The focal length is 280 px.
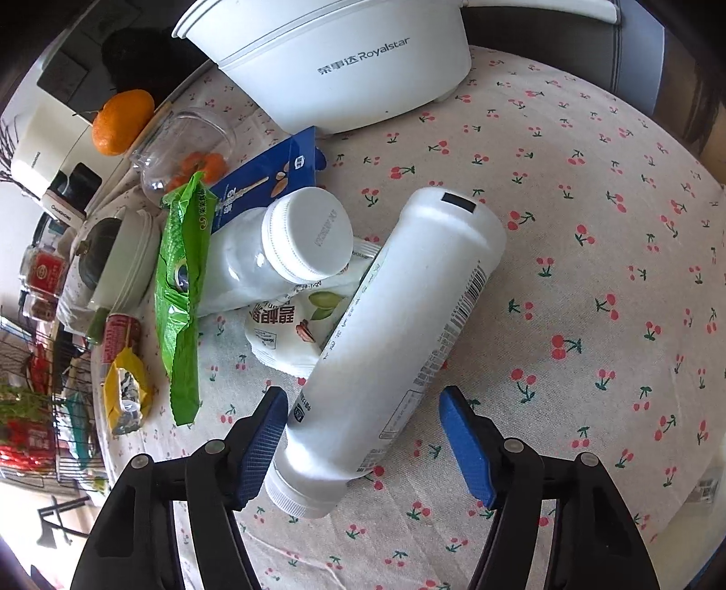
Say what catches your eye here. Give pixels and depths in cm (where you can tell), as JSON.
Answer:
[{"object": "white sachet", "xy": [290, 327], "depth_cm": 14.8}, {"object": "smaller white bottle", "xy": [282, 253], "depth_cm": 9.9}, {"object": "white Royalstar cooker pot", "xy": [344, 59]}, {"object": "long white bottle", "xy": [399, 344], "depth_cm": 10.2}]

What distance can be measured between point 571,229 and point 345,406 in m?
0.151

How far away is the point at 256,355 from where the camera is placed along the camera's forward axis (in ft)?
0.542

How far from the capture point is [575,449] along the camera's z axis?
0.312 ft

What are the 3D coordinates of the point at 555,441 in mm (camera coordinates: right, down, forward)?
(91, 58, 101)

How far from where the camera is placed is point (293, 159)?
18.6cm

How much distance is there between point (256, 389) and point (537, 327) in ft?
0.567

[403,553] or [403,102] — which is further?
[403,102]

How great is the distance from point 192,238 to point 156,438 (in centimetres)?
22.7

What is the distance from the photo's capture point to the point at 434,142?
0.170m

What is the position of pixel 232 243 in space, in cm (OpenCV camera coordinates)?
(-6.1, -3.5, 11.5)

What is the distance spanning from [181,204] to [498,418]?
0.190 m

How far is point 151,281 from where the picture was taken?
11.17 inches

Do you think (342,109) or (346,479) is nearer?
(346,479)

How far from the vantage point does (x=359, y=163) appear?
0.628 feet

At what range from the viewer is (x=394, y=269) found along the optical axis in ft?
0.347

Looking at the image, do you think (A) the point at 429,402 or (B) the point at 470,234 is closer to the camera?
(B) the point at 470,234

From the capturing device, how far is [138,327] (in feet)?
0.843
